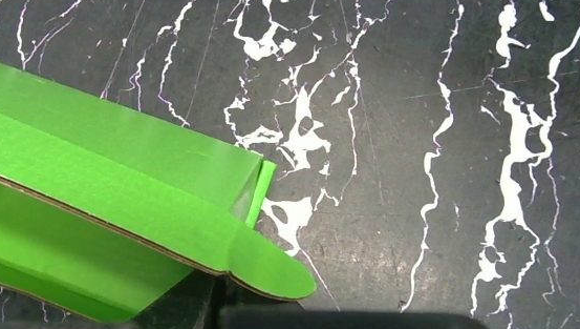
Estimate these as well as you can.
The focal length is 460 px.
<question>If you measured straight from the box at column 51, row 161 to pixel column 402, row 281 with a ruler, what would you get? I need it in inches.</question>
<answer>roughly 6.0 inches</answer>
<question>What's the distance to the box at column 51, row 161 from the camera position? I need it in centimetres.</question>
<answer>roughly 9.7 centimetres</answer>
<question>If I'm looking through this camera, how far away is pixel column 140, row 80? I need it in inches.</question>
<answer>roughly 8.4 inches</answer>
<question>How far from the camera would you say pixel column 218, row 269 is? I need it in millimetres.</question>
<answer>roughly 93 millimetres</answer>
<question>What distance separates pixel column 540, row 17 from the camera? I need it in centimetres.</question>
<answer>roughly 23.7 centimetres</answer>
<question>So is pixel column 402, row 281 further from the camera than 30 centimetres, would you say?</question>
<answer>no</answer>
